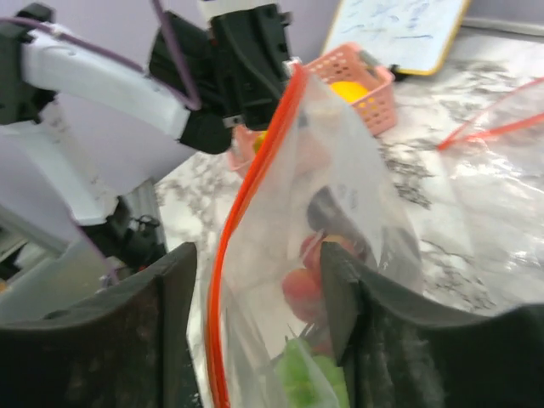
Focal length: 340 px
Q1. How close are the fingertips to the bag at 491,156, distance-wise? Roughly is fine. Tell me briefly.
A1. 0.41 metres away.

